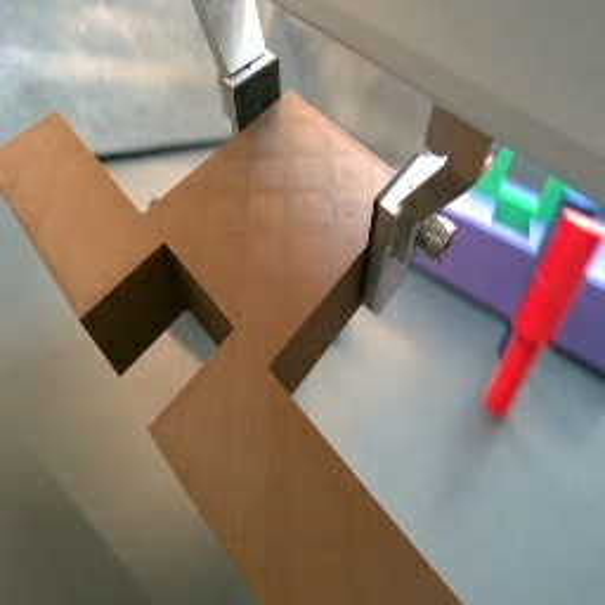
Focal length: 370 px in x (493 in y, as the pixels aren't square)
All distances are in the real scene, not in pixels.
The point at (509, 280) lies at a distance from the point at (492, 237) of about 3.2 cm.
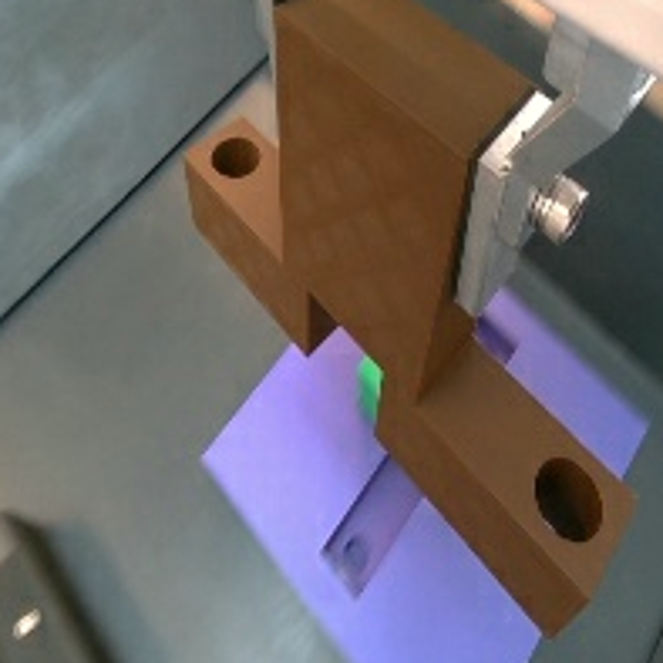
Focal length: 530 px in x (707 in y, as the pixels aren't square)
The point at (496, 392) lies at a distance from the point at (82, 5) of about 49.7 cm.
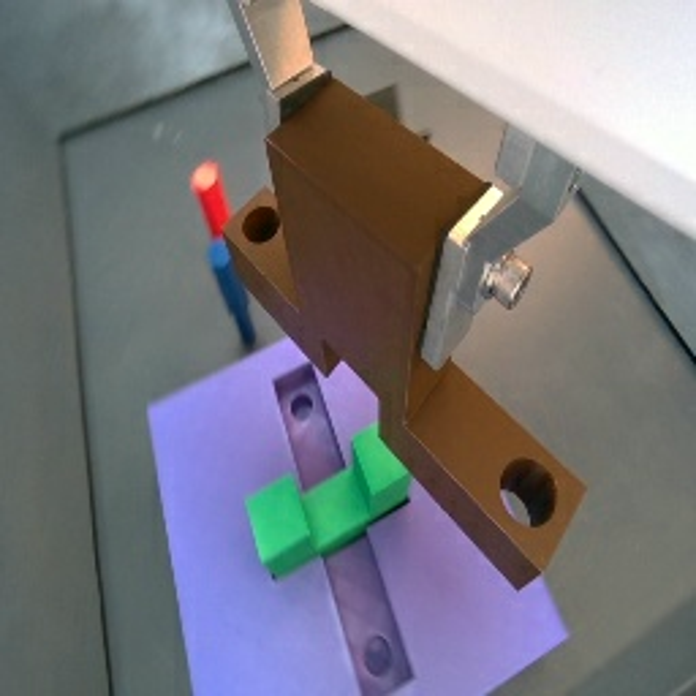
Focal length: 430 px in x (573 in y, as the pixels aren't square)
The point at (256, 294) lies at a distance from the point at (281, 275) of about 3.3 cm.
